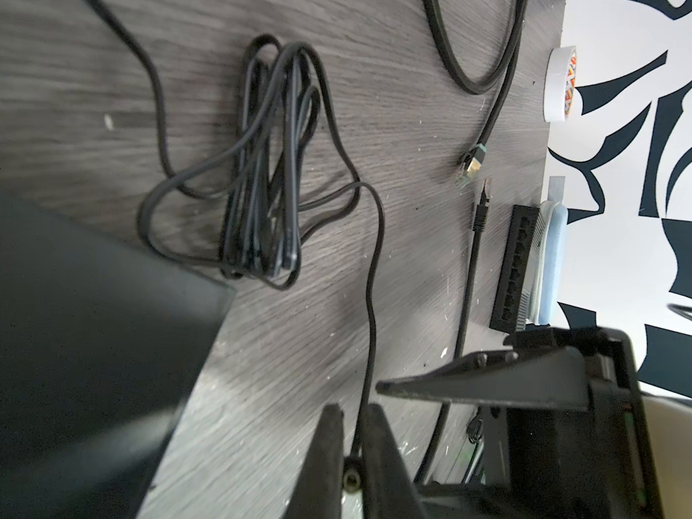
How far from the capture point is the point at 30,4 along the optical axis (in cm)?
6.0

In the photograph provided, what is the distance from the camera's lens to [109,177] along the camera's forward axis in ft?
0.250

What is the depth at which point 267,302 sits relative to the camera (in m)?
0.122

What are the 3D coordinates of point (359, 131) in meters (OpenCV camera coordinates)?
(0.006, -0.053, 0.144)

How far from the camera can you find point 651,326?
21.83 inches

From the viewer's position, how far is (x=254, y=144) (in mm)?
94

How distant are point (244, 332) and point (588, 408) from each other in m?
0.133

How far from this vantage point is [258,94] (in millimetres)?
97

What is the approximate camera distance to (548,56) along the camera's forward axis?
41.4 cm

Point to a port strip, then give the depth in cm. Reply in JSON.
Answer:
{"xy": [517, 263], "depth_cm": 38.6}

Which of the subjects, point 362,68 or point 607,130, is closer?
point 362,68

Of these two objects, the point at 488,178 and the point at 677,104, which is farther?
the point at 677,104

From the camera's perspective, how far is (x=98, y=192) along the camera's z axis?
7.5 cm

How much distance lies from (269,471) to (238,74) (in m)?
0.137

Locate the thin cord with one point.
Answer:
(263, 217)

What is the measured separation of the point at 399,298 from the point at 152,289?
6.11 inches

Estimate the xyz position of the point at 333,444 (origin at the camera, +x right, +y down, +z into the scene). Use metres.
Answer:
(-0.003, 0.038, 0.078)

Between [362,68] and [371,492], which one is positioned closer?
[371,492]

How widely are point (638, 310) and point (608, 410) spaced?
1.886 feet
